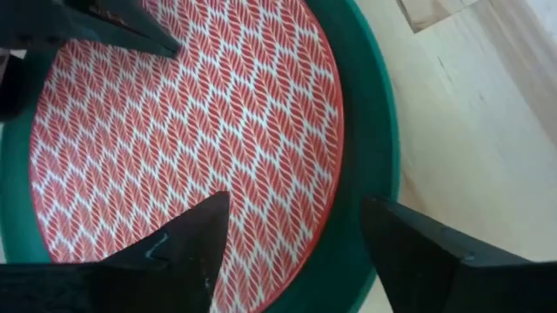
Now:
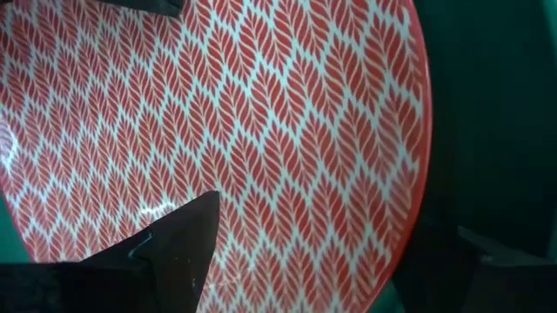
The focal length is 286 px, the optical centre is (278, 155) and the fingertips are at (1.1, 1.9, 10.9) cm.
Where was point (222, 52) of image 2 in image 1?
[208, 76]
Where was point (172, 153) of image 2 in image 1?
[175, 154]
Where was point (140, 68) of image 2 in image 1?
[150, 98]
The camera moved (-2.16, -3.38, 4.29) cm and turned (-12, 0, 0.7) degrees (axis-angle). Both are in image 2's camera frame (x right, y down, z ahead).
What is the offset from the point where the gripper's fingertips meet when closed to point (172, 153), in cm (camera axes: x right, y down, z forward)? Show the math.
In image 1: (175, 154)
Lens distortion: small
With the camera's turn undone = (175, 154) rotated by (12, 0, -0.7) degrees = (172, 94)
Shift in y = 94 - 153 = -59 px
Pixels from centre = 94 - 155 = -61 px
Depth = (focal length * move down - pixels from centre * move ahead) / shift = (286 * (-3.38) - (-61) * 4.29) / (-59) = (-966.68 - (-261.69)) / (-59) = -704.99 / (-59) = 11.9 cm
Right of the camera = (x - centre x) * depth / focal length = (172 - 278) * 11.9 / 286 = -4.4 cm
Down from the camera = (y - centre y) * depth / focal length = (153 - 155) * 11.9 / 286 = -0.1 cm
From the fingertips = (right, down, depth) - fingertips = (-4.4, -0.1, 11.9) - (1.1, 1.9, 10.9) = (-5.5, -2.0, 1.0) cm
Would closing now pinch that exact spot? no
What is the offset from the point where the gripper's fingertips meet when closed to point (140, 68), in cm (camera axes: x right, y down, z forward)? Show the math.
In image 1: (150, 98)
Lens distortion: small
With the camera's turn undone = (150, 98) rotated by (12, 0, -0.7) degrees = (140, 34)
Shift in y = 34 - 68 = -34 px
Pixels from centre = 34 - 155 = -121 px
Depth = (focal length * move down - pixels from centre * move ahead) / shift = (286 * (-3.38) - (-121) * 4.29) / (-34) = (-966.68 - (-519.09)) / (-34) = -447.59 / (-34) = 13.2 cm
Right of the camera = (x - centre x) * depth / focal length = (140 - 278) * 13.2 / 286 = -6.4 cm
Down from the camera = (y - centre y) * depth / focal length = (68 - 155) * 13.2 / 286 = -4.0 cm
From the fingertips = (right, down, depth) - fingertips = (-6.4, -4.0, 13.2) - (1.1, 1.9, 10.9) = (-7.5, -5.9, 2.3) cm
Would closing now pinch that exact spot? no
